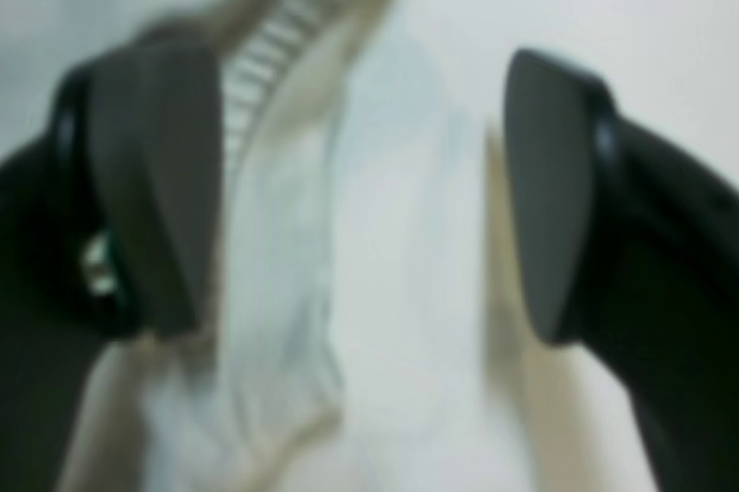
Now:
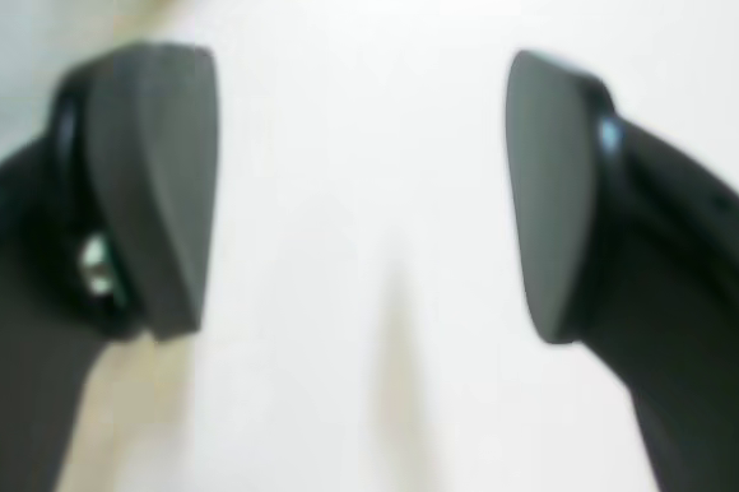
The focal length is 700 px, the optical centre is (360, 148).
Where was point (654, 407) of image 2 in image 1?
on the gripper
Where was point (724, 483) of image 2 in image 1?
on the gripper
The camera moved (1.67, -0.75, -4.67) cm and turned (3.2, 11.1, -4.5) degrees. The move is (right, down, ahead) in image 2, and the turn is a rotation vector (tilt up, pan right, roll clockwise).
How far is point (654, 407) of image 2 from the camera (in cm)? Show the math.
Same point in image 1: it moves with the camera, so can't triangulate
Estimated depth ~ 7.9 cm
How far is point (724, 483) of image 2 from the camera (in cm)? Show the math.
Same point in image 1: it moves with the camera, so can't triangulate
Estimated depth ~ 6.8 cm
